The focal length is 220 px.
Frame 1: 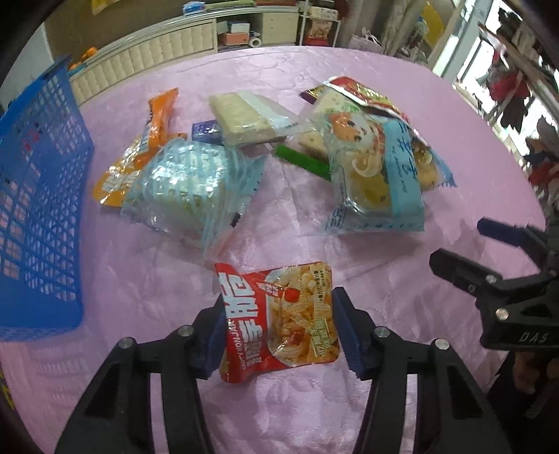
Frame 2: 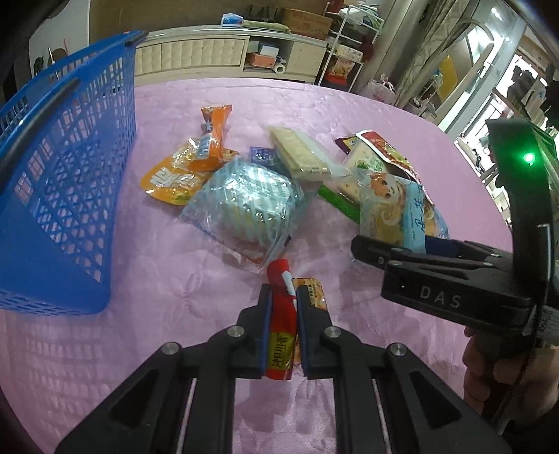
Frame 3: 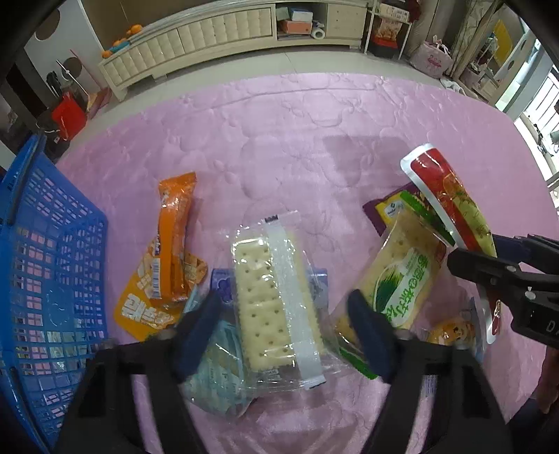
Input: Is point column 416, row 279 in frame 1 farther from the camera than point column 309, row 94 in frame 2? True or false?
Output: False
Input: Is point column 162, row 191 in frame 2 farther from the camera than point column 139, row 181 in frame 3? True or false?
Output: False
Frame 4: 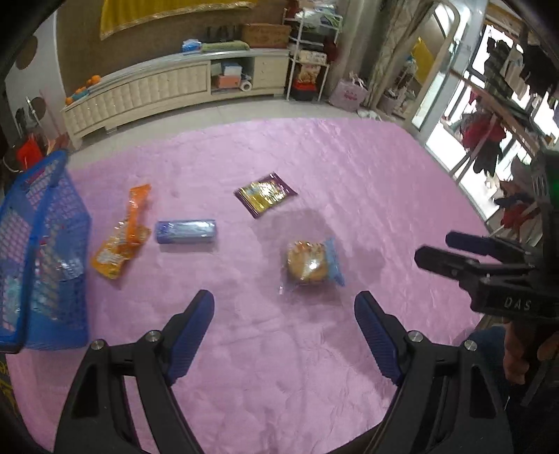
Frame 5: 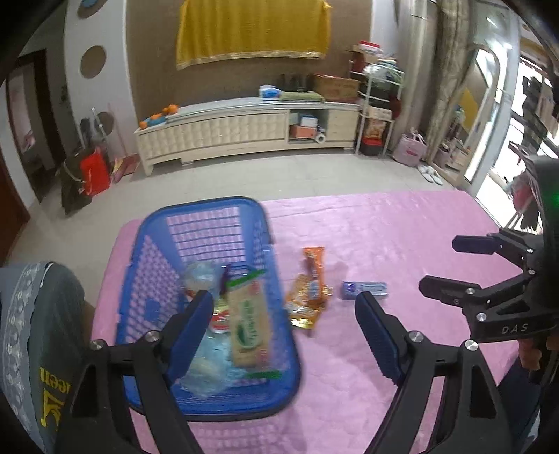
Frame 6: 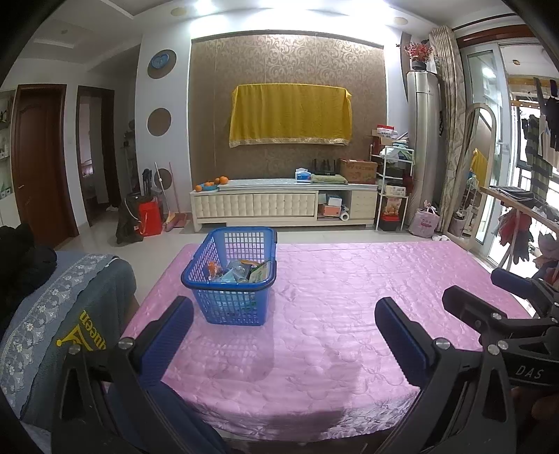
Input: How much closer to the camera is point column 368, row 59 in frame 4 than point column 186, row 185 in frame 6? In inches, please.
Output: 30.0
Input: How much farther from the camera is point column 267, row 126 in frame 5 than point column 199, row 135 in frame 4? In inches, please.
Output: 39.6
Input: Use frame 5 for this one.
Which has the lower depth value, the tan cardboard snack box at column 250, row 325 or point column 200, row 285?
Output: tan cardboard snack box at column 250, row 325
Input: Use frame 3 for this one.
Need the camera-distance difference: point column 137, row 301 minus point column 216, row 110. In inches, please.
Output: -2.8
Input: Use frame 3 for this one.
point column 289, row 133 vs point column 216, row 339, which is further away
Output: point column 289, row 133
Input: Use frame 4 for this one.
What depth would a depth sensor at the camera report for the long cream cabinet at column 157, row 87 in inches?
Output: 38.6
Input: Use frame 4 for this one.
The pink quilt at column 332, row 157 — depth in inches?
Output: 15.5
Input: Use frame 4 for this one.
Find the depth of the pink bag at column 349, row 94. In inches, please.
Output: 55.2
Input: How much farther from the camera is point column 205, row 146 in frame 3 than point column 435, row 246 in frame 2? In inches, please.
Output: 1.4
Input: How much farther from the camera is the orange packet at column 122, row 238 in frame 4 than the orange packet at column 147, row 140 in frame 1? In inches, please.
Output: 3.4
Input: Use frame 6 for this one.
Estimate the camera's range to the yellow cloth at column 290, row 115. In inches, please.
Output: 69.3
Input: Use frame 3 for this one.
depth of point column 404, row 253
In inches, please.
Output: 5.3
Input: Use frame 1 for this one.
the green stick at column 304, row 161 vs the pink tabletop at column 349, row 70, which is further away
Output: pink tabletop
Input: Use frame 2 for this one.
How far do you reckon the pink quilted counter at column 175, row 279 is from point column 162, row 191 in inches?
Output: 2.9
